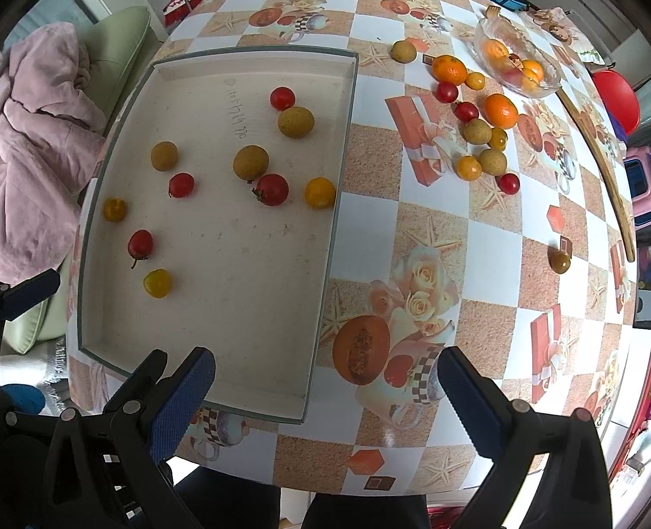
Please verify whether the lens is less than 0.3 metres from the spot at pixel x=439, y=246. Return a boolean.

True

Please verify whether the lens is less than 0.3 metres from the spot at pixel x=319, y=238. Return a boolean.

True

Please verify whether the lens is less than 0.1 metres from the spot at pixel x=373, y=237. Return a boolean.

False

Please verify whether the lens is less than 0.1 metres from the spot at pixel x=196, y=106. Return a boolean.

False

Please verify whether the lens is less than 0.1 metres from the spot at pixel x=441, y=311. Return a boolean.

False

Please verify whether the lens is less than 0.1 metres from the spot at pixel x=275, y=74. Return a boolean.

False

